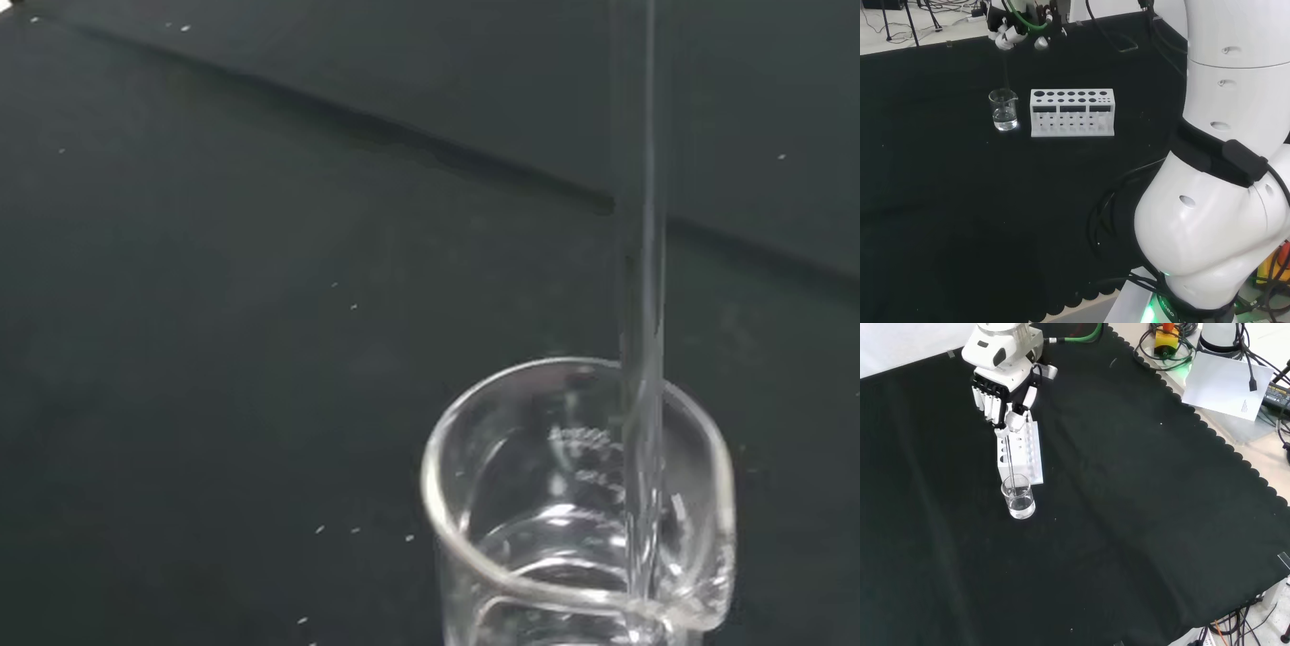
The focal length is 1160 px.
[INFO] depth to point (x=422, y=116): 522 millimetres
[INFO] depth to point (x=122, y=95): 547 millimetres
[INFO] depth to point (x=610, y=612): 238 millimetres
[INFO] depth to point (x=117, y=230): 477 millimetres
